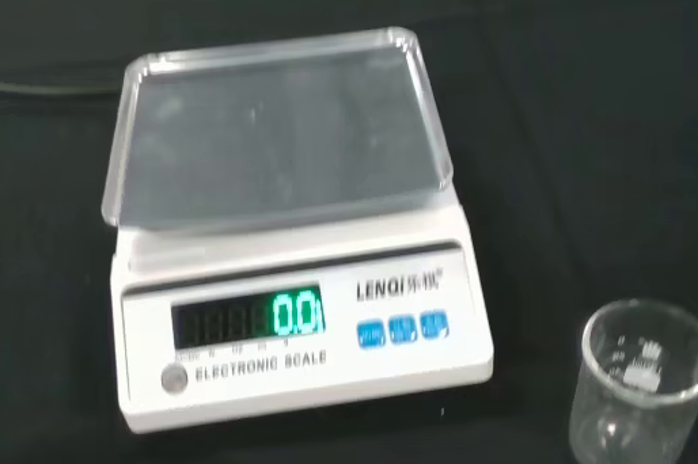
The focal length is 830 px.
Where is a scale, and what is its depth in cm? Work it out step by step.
Pixel: (288, 229)
Edge pixels: (116, 248), (457, 198)
Apparent size = sqrt((457 - 116)**2 + (248 - 198)**2) = 345 px
Real size ~ 18.5 cm
Depth = focal length * real size / apparent size = 830 * 18.5 / 345 = 44.5 cm
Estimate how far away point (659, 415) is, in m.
0.336
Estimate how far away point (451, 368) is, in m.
0.412
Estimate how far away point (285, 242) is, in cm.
43.7
